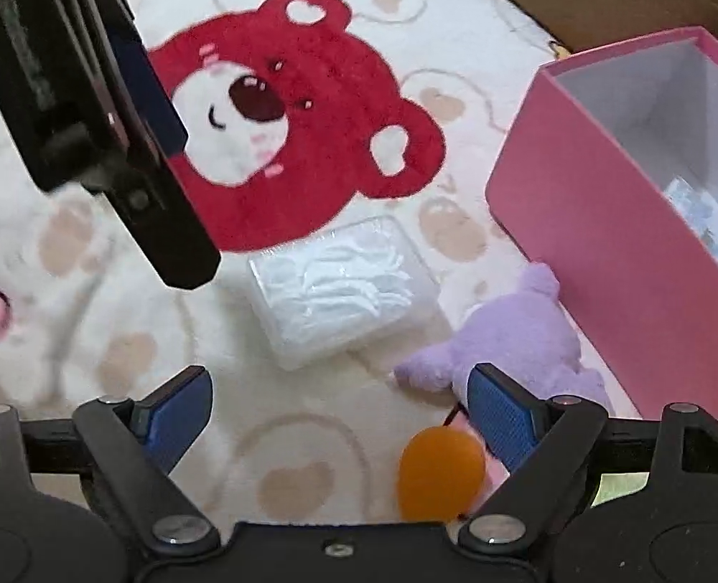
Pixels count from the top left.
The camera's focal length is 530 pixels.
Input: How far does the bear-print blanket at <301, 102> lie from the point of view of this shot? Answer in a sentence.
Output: The camera sees the bear-print blanket at <301, 102> at a depth of 33.1 centimetres.
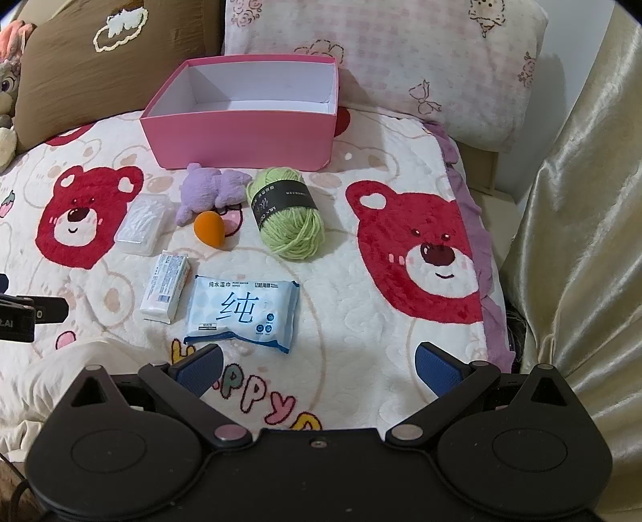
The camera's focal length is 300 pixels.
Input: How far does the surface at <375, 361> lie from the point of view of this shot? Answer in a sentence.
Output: The camera sees the surface at <375, 361> at a depth of 30.2 centimetres.
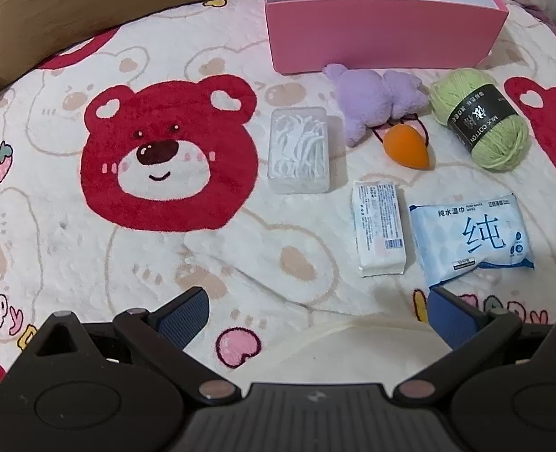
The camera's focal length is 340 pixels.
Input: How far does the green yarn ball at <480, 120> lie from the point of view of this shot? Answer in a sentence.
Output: The camera sees the green yarn ball at <480, 120> at a depth of 29.0 centimetres.
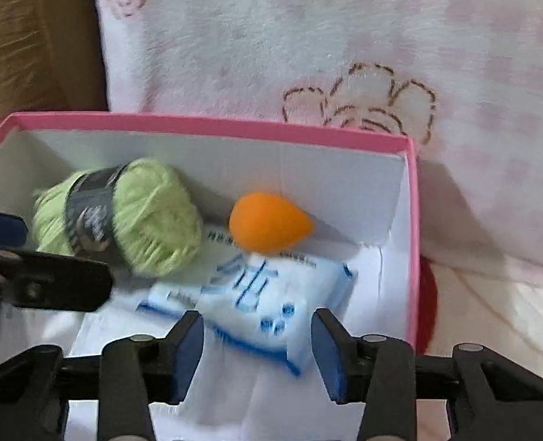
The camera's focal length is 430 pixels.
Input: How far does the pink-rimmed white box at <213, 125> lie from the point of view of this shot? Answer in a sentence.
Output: The camera sees the pink-rimmed white box at <213, 125> at a depth of 25.3 centimetres.
